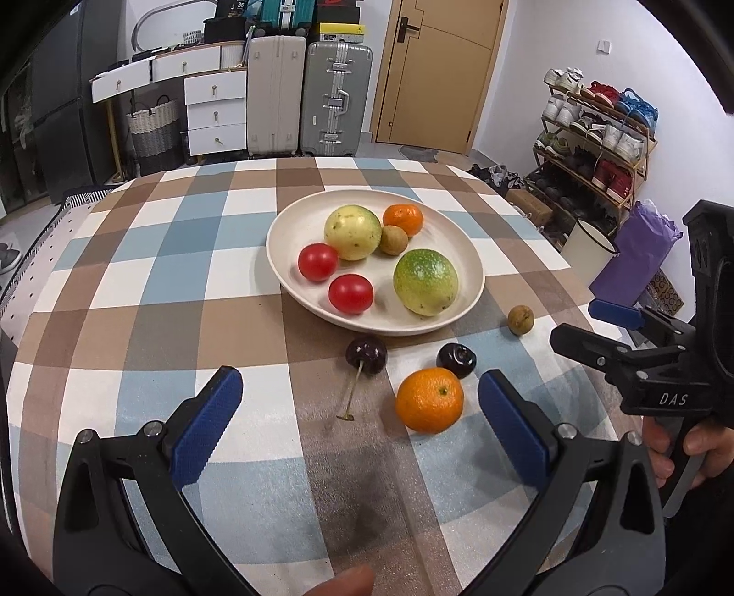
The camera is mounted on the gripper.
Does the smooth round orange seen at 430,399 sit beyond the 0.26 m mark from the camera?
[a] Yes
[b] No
b
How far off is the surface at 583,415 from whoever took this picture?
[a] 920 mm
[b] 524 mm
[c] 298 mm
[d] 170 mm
d
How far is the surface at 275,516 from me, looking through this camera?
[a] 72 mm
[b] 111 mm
b
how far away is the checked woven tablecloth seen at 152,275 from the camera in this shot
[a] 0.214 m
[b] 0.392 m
a
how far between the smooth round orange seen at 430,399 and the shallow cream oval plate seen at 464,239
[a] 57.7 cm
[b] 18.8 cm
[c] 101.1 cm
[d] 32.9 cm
b
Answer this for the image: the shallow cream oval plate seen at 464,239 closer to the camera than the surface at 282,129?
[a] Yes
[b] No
a
